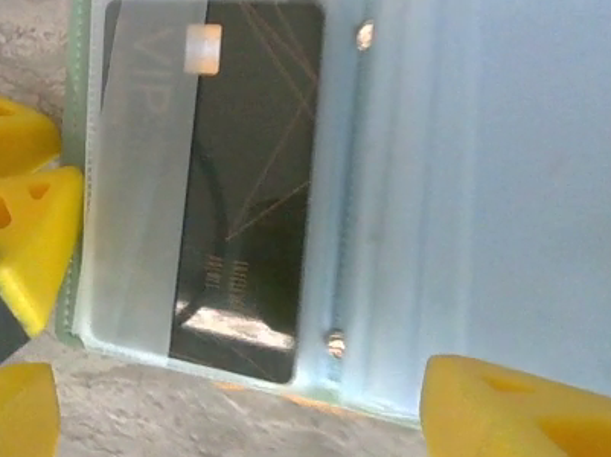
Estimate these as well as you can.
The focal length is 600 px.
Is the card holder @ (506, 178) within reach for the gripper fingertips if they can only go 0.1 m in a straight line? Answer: yes
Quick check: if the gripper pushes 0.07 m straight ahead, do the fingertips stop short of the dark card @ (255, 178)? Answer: no
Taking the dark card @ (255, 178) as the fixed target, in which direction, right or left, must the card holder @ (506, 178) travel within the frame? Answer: left
